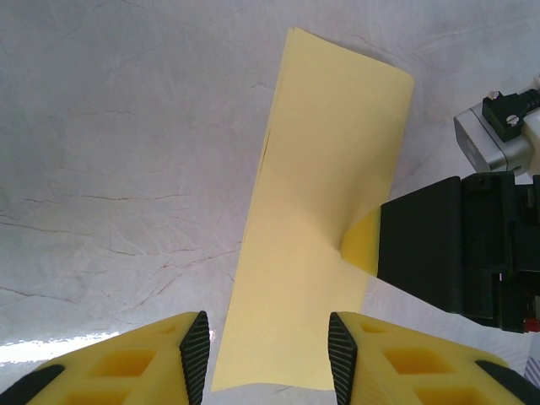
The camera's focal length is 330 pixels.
Q1. How far does the camera sit from the yellow paper @ (x=336, y=122) in cm?
A1. ~20.1 cm

Q2. Please report the left/right offset of the yellow paper @ (x=336, y=122) from the gripper. Measure in cm.
A2. Right 4.3 cm

Q3. vertical offset of the yellow paper @ (x=336, y=122) from the tool axis in the end effector's frame in cm?
A3. Up 2.8 cm

